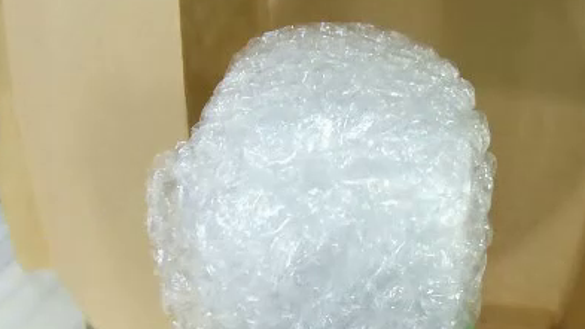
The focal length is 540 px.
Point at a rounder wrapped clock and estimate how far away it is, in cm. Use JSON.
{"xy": [322, 274], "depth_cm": 11.3}
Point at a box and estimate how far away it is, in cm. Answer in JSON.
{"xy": [567, 109], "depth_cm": 25.0}
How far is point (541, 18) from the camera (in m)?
0.232
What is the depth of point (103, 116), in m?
0.214
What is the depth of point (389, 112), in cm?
11.9
